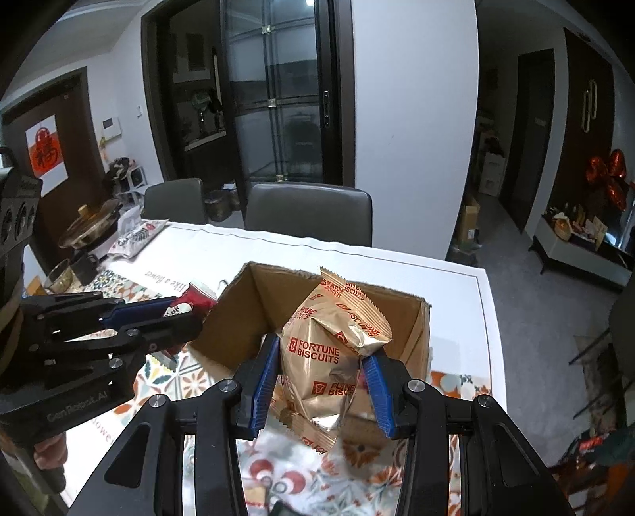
the brown packet, width
In metres, please. No need to be exact.
around 0.04m
From where this photo was taken, how far away is the brown packet, in metres? No need to be exact.
around 0.10m
Depth estimate for the cardboard box at 468,217, please. In metres, please. No need to be exact.
around 1.18m
